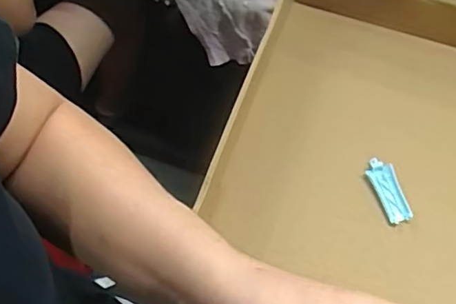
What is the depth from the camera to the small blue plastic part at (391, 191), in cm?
55.2
